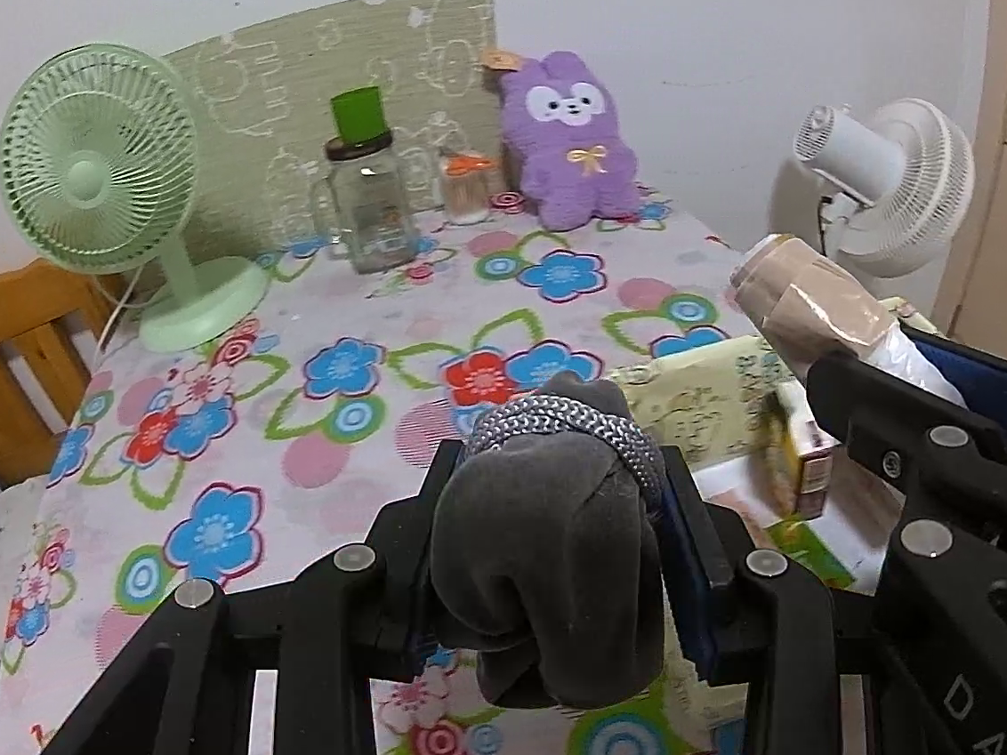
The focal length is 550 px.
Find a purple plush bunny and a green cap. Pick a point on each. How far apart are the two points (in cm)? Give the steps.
Purple plush bunny: pixel (560, 116), depth: about 57.9 cm
Green cap: pixel (358, 112), depth: about 47.7 cm
Difference across the image: about 19.6 cm
Depth difference = 57.9 - 47.7 = 10.2 cm
Total distance = sqrt(difference across the image^2 + depth difference^2) = sqrt(19.6^2 + 10.2^2) = 22.1 cm
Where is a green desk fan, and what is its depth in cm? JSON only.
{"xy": [111, 204], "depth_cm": 34.3}
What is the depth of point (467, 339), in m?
0.451
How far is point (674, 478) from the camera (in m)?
0.099
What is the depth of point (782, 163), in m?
0.839
